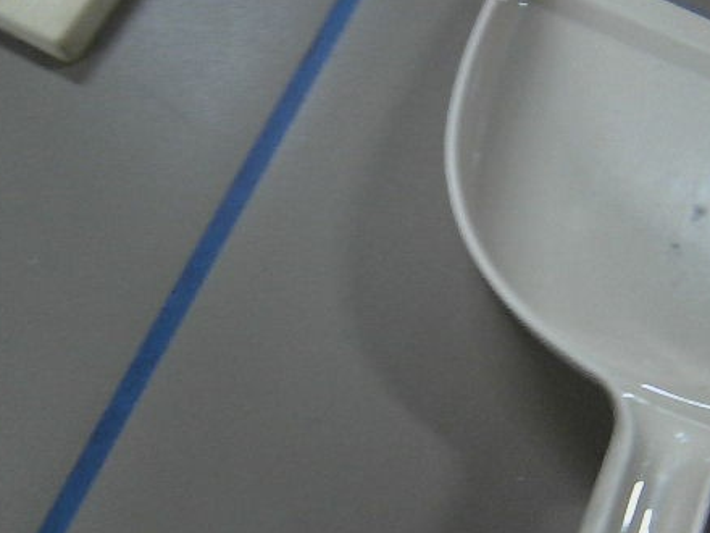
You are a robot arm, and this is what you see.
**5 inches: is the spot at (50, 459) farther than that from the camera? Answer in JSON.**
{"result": true}

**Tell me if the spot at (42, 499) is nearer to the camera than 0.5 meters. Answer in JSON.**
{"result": true}

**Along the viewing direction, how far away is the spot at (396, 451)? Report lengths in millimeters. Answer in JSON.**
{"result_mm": 282}

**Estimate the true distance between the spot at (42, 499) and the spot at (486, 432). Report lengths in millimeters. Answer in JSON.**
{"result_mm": 171}

